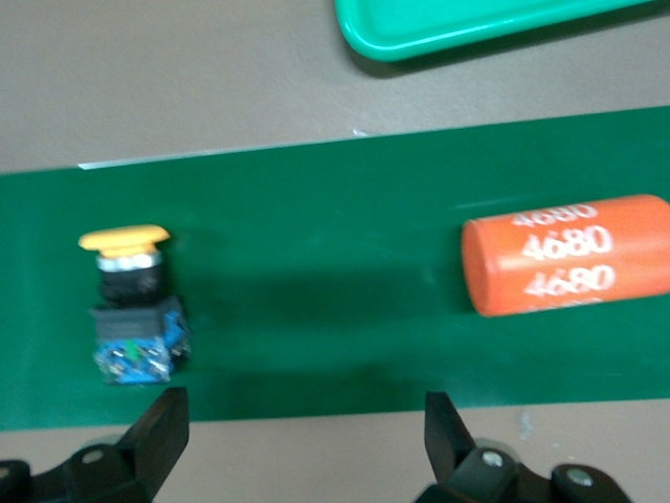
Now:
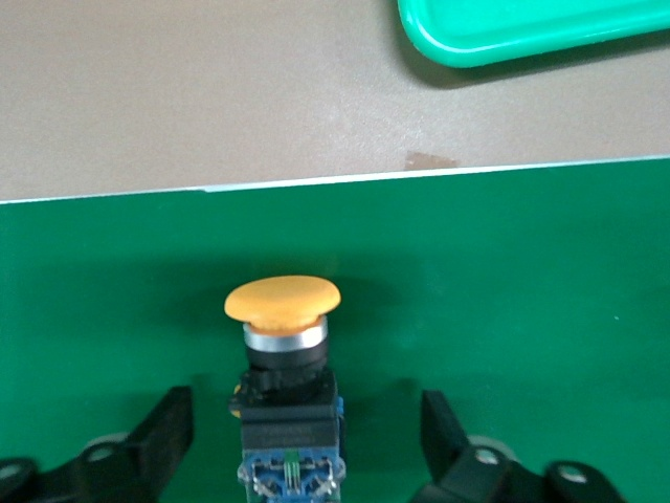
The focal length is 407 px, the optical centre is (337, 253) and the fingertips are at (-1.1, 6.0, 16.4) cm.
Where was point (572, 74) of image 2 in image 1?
[487, 63]
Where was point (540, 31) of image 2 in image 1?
[451, 30]
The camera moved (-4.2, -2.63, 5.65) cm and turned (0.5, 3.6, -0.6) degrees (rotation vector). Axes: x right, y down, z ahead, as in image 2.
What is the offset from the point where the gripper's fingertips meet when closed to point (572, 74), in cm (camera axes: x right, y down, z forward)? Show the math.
In image 1: (487, 63)
Lens distortion: small
Without the rotation = (487, 63) rotated by (-0.5, -3.6, 0.6) degrees = (460, 73)
Shift in x = 460 - 572 = -112 px
Pixels from centre = 460 - 337 = 123 px
Depth = (focal length · move right - pixels from centre · move ahead) / shift = (407 · (-4.2) - 123 · 5.65) / (-112) = (-1709.4 - 694.95) / (-112) = -2404.35 / (-112) = 21.5 cm
Right of the camera ≈ 12.6 cm
Down from the camera ≈ -9.5 cm
Offset = (right, down, depth) - fingertips = (12.6, -9.5, 21.5) - (-1.1, 6.0, 16.4) = (13.7, -15.5, 5.1) cm
Between the fingers? no
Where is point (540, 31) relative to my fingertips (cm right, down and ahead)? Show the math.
In image 1: (451, 30)
Lens distortion: small
Without the rotation = (451, 30) rotated by (-0.5, -3.6, 0.6) degrees = (426, 39)
Shift in x = 426 - 540 = -114 px
Pixels from centre = 426 - 337 = 89 px
Depth = (focal length · move right - pixels from centre · move ahead) / shift = (407 · (-4.2) - 89 · 5.65) / (-114) = (-1709.4 - 502.85) / (-114) = -2212.25 / (-114) = 19.4 cm
Right of the camera ≈ 9.8 cm
Down from the camera ≈ -10.7 cm
Offset = (right, down, depth) - fingertips = (9.8, -10.7, 19.4) - (-1.1, 6.0, 16.4) = (10.9, -16.7, 3.0) cm
Between the fingers? no
